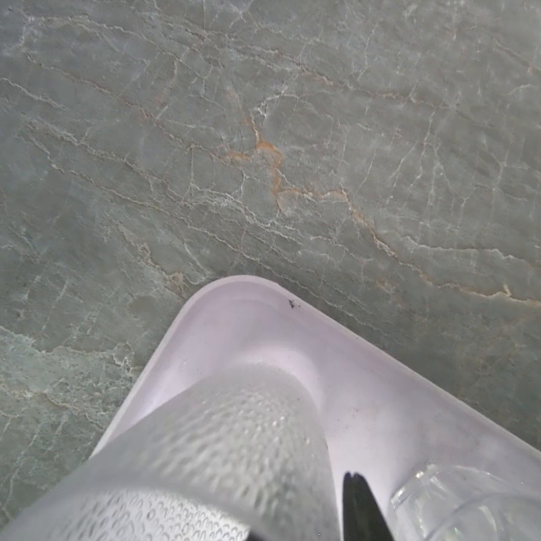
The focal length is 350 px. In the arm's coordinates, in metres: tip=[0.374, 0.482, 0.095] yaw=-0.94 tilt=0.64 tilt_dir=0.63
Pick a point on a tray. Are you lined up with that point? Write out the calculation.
Tray: pixel (368, 373)
Where the gripper would land if it went straight down: (312, 492)
Error right in the picture ≈ 0.028 m
Error up in the picture ≈ 0.027 m
Picture right, in the arm's axes = (cos(yaw), sin(yaw)) = (cos(-0.94), sin(-0.94)) = (0.590, -0.808)
Picture up, in the arm's axes = (-sin(yaw), cos(yaw)) = (0.808, 0.590)
Move = error right · picture right + error up · picture up = 0.028 · (0.590, -0.808) + 0.027 · (0.808, 0.590) = (0.038, -0.007) m
Goal = tip + move = (0.374, 0.482) + (0.038, -0.007) = (0.412, 0.475) m
Length of the move = √(0.038² + (-0.007)²) = 0.039 m
Lined up (within 0.02 m)? 0.039 ≥ 0.02, so no
